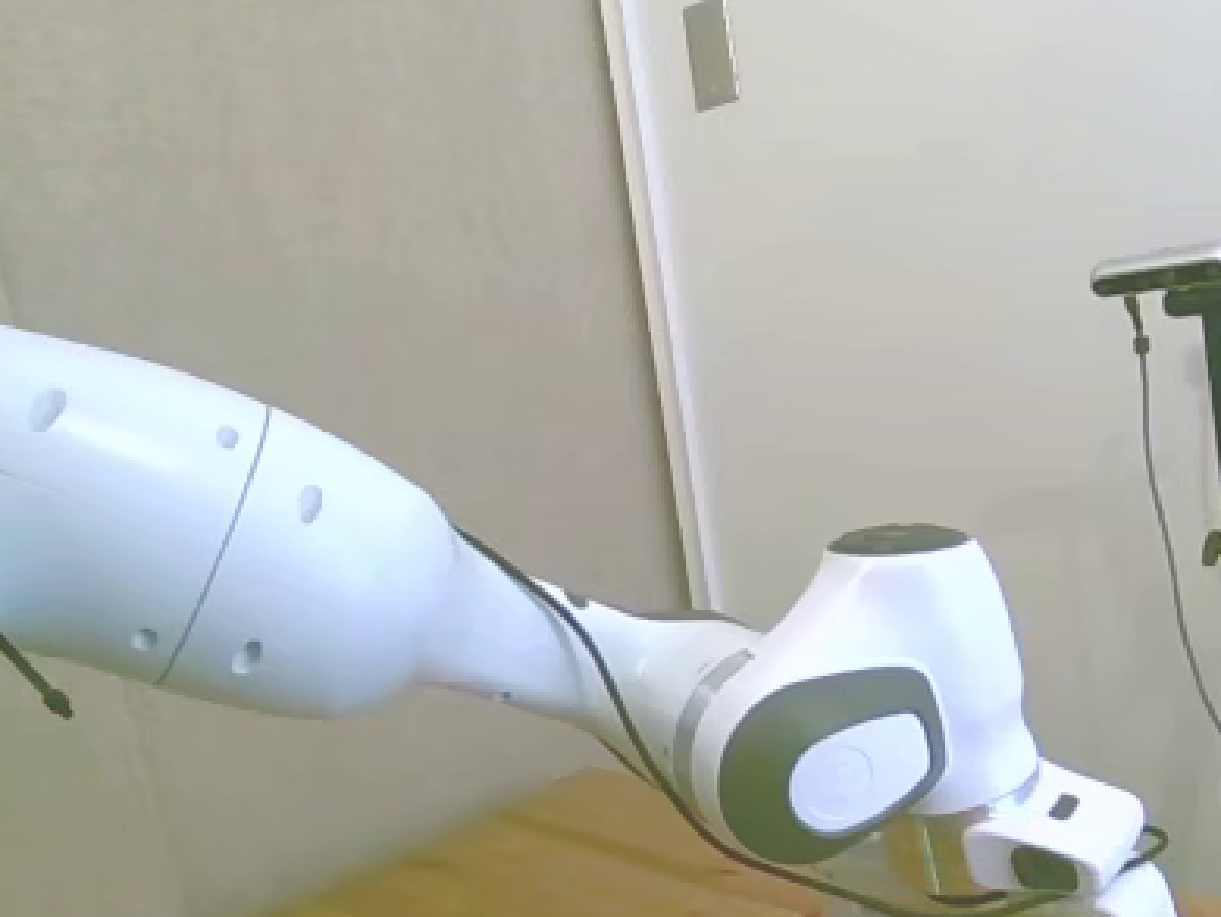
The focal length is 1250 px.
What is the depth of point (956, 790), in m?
0.588
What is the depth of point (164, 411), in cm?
41.1
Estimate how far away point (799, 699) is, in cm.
53.0
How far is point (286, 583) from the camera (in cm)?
41.6
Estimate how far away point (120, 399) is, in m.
0.405
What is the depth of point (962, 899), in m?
0.623
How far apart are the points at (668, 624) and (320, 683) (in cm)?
22.1
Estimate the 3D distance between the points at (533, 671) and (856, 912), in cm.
23.1
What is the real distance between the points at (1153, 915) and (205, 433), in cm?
45.1
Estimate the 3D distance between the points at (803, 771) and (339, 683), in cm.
19.1
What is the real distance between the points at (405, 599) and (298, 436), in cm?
6.6
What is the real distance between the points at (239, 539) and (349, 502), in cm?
3.9
